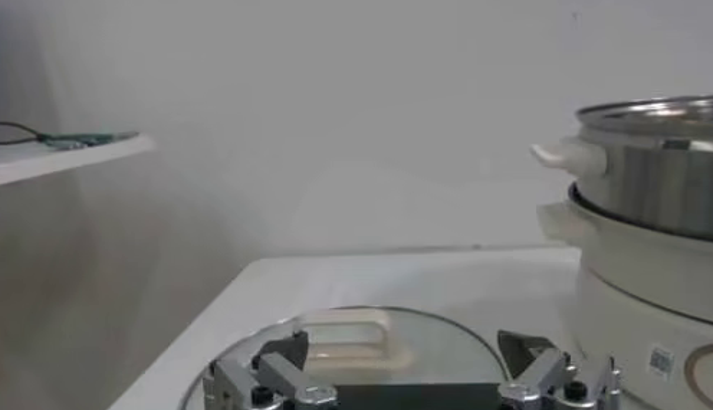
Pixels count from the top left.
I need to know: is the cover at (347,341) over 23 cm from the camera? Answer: yep
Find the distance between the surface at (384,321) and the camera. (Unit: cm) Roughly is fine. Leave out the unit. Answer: 39
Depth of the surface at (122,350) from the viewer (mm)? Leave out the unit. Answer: 866
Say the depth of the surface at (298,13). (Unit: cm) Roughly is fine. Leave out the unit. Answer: 68
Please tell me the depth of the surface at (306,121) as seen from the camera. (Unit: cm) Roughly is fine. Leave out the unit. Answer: 72
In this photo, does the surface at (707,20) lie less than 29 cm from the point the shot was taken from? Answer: nope
